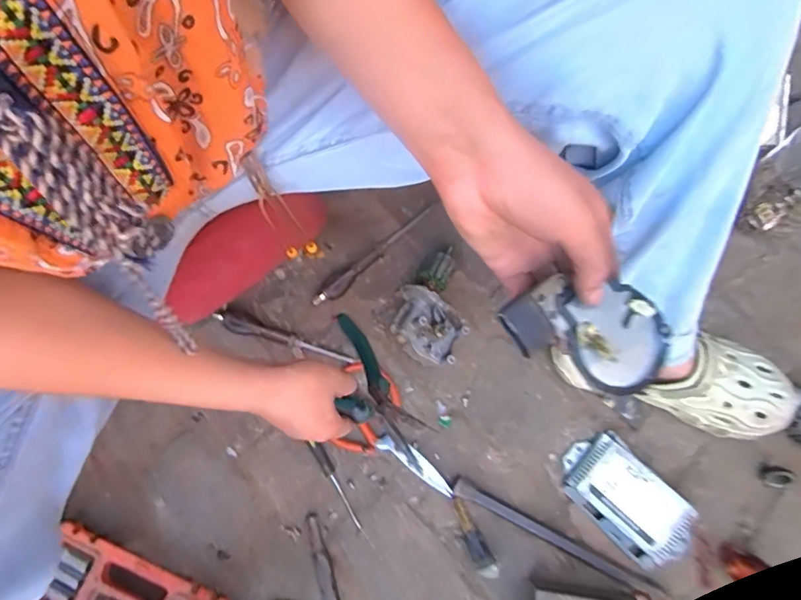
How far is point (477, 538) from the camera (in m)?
0.61
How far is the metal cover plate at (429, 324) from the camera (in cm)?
67.2
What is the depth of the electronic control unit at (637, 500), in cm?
62.0
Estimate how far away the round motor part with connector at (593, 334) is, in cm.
32.4
